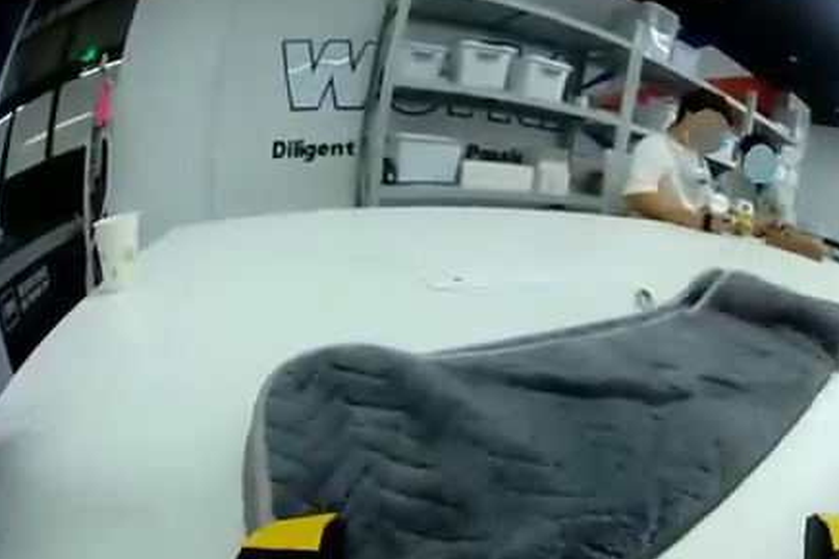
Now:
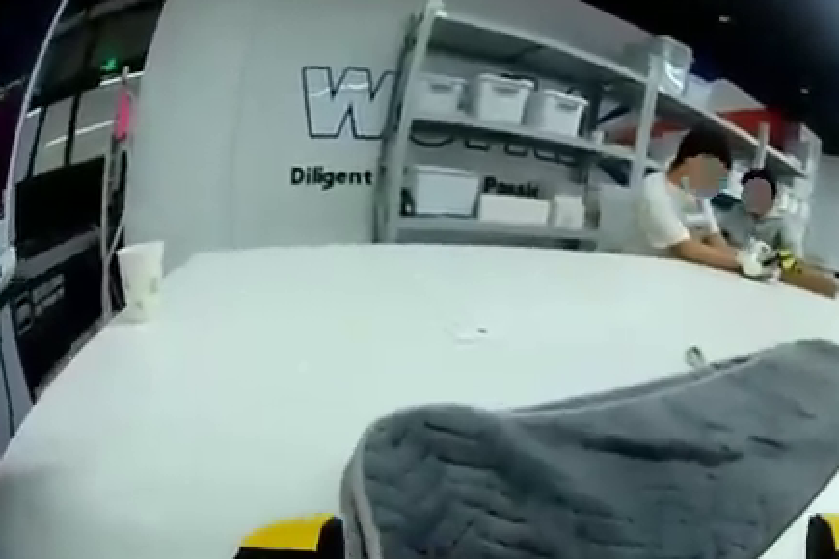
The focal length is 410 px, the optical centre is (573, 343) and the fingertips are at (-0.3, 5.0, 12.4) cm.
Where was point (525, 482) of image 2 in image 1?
[437, 424]
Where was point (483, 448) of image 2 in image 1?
[391, 387]
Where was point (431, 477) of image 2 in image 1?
[334, 421]
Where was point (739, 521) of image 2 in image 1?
[689, 466]
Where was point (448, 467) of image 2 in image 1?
[353, 409]
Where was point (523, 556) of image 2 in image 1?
[426, 507]
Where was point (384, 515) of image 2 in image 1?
[281, 465]
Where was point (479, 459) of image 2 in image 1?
[386, 399]
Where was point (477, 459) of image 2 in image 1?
[384, 400]
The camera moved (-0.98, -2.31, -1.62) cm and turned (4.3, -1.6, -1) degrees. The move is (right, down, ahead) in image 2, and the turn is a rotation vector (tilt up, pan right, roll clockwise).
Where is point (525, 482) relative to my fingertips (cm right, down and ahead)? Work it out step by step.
Same point in image 1: (437, 424)
Lens distortion: too large to triangulate
Depth ≈ 20.0 cm
Right of the camera ≈ -2.4 cm
Down from the camera ≈ 7.2 cm
Offset = (right, down, depth) − fingertips = (-2.4, 7.2, 20.0) − (-0.3, 5.0, 12.4) = (-2.1, 2.2, 7.6) cm
Would closing now pinch that exact spot? no
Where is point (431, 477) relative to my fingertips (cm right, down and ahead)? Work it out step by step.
Same point in image 1: (334, 421)
Lens distortion: too large to triangulate
Depth ≈ 18.8 cm
Right of the camera ≈ -7.1 cm
Down from the camera ≈ 6.7 cm
Offset = (right, down, depth) − fingertips = (-7.1, 6.7, 18.8) − (-0.3, 5.0, 12.4) = (-6.8, 1.7, 6.4) cm
Would closing now pinch that exact spot? no
